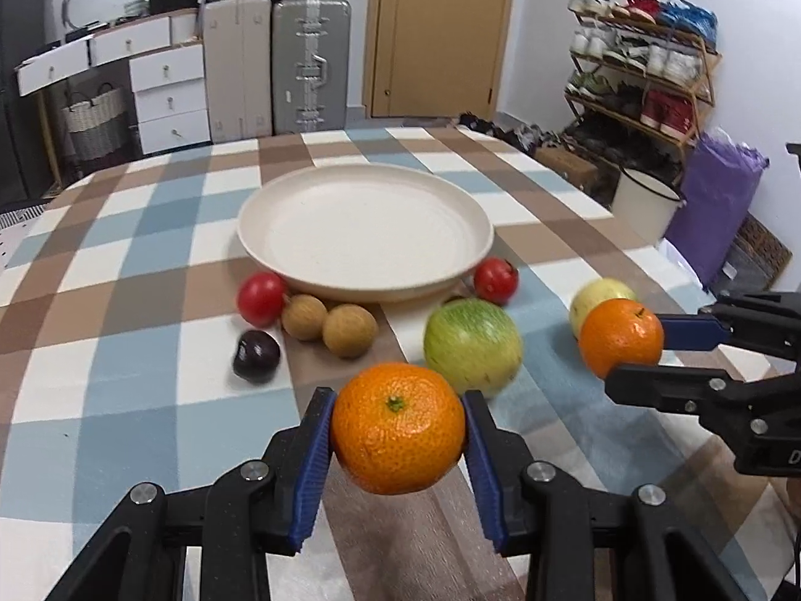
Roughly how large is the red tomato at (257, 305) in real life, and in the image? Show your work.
Actual size ≈ 3.9 cm
Edge pixels: (249, 322), (273, 274)
Size in pixels = √((273 - 249)² + (322 - 274)²) = 54 px
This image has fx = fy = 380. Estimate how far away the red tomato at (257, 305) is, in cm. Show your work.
Depth = focal length × actual size / size in pixels = 380 × 3.9 / 54 = 27.4 cm
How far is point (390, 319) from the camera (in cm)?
29.8
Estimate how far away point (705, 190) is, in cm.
119.6
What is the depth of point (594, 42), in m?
1.484
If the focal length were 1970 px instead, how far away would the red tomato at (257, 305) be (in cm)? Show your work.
Depth = focal length × actual size / size in pixels = 1970 × 3.9 / 54 = 142.3 cm
